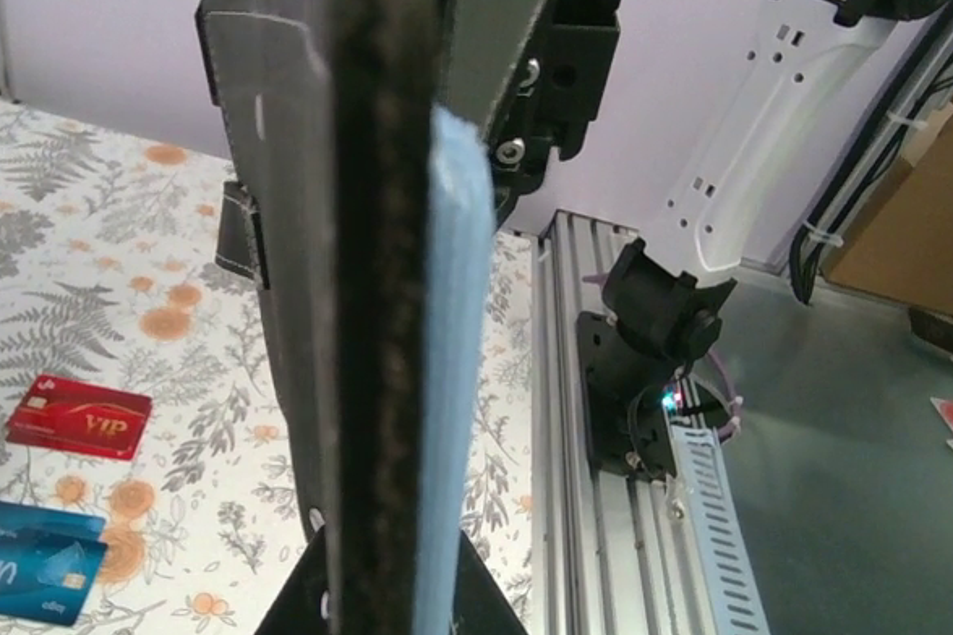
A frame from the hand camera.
**which direction in depth does the cardboard box at <952, 250> travel to get to the blue card at <12, 574>: farther from the camera or closer to it?
(A) closer
(B) farther**
A

**Vertically in the frame, which direction is the red credit card at <75, 417> from the cardboard box at <952, 250>: down or up?
(A) up
(B) down**
B

**Can you tell me if the cardboard box at <952, 250> is right or left of the red credit card at <75, 417> in this shot?
(A) left
(B) right**
B

**Toward the cardboard box at <952, 250> in the image: is the blue card at <12, 574> moved up or down?
(A) down
(B) up**
B

**To get to the red credit card at <75, 417>, which way along the depth axis does the cardboard box at <952, 250> move, closer to the camera or farther from it?
(A) closer
(B) farther**
A

**Find the cardboard box at <952, 250> in the image. Is the blue card at <12, 574> to the right or left of it?
(A) left
(B) right**
A

